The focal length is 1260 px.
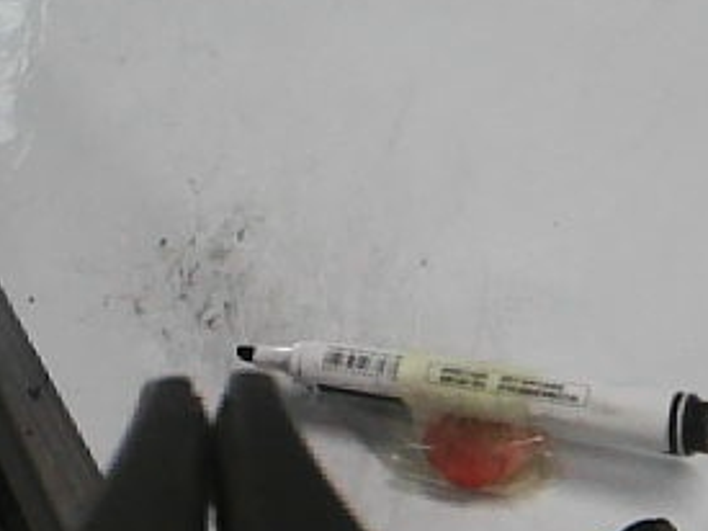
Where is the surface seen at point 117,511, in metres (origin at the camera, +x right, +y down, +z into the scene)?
(-0.016, 0.017, 0.089)

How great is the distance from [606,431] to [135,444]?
24.9 centimetres

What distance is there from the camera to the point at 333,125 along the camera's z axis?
0.454 metres

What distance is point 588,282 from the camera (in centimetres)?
37.9

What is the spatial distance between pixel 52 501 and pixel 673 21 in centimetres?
24.9

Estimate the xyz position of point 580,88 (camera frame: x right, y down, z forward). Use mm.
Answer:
(74, -58, 419)

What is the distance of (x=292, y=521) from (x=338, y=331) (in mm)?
314

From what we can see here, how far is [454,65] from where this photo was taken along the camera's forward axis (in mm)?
448

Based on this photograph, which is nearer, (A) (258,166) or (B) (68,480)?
(B) (68,480)

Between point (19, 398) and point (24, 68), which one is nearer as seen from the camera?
point (19, 398)

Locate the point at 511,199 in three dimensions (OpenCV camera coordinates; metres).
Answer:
(0.049, -0.021, 0.405)

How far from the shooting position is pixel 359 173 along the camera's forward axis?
1.429 ft

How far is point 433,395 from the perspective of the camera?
0.356 metres

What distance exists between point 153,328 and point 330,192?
0.077m

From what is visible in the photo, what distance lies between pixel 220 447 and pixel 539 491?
0.855 feet

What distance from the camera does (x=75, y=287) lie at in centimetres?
45.2

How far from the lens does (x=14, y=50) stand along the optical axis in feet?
1.830

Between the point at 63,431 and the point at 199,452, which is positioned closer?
the point at 199,452

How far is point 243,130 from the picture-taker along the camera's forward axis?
47.0cm

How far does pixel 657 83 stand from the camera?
408mm

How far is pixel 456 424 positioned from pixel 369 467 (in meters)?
0.032

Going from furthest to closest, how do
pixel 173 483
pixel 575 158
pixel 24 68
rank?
pixel 24 68 > pixel 575 158 > pixel 173 483

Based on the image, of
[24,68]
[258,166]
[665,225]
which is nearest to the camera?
[665,225]
